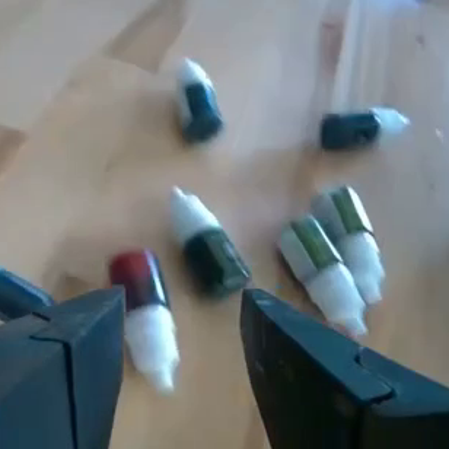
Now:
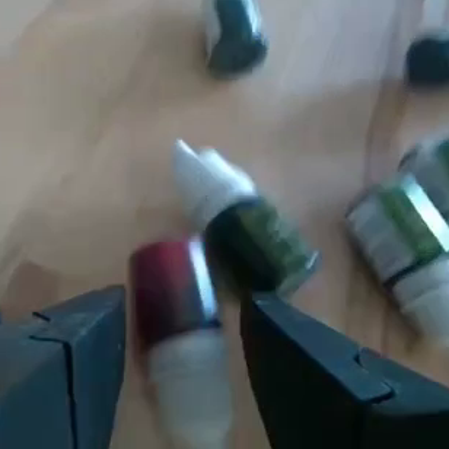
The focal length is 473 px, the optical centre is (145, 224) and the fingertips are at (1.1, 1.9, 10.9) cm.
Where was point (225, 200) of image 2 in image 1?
[198, 229]
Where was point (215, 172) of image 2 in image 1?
[194, 209]
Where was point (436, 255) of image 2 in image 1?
[328, 265]
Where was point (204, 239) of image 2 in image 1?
[182, 256]
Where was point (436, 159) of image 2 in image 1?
[331, 202]
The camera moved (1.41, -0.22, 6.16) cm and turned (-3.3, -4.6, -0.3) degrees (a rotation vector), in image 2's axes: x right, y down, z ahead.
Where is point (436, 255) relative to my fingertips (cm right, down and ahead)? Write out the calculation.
Match in image 1: (328, 265)
Lens distortion: small
Without the rotation = (328, 265) rotated by (3.3, 4.6, 0.3) degrees = (372, 240)
Parallax in x = 372 - 436 = -64 px
Pixels from centre = 372 - 145 = 227 px
Depth = (focal length * move right - pixels from centre * move ahead) / parallax = (473 * 1.41 - 227 * 6.16) / (-64) = (666.93 - 1398.32) / (-64) = -731.39 / (-64) = 11.4 cm
Right of the camera = (x - centre x) * depth / focal length = (436 - 145) * 11.4 / 473 = 7.0 cm
Down from the camera = (y - centre y) * depth / focal length = (255 - 224) * 11.4 / 473 = 0.7 cm
Offset = (right, down, depth) - fingertips = (7.0, 0.7, 11.4) - (1.1, 1.9, 10.9) = (5.9, -1.2, 0.5) cm
If I closed now, would that point be between the fingertips? no
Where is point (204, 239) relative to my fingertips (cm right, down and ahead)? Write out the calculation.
Match in image 1: (182, 256)
Lens distortion: small
Without the rotation = (182, 256) rotated by (3.3, 4.6, 0.3) degrees = (220, 229)
Parallax in x = 220 - 204 = 16 px
Pixels from centre = 220 - 145 = 75 px
Depth = (focal length * move right - pixels from centre * move ahead) / parallax = (473 * 1.41 - 75 * 6.16) / 16 = (666.93 - 462) / 16 = 204.93 / 16 = 12.8 cm
Right of the camera = (x - centre x) * depth / focal length = (204 - 145) * 12.8 / 473 = 1.6 cm
Down from the camera = (y - centre y) * depth / focal length = (239 - 224) * 12.8 / 473 = 0.4 cm
Offset = (right, down, depth) - fingertips = (1.6, 0.4, 12.8) - (1.1, 1.9, 10.9) = (0.5, -1.5, 1.9) cm
If I closed now, would that point be between the fingertips? no
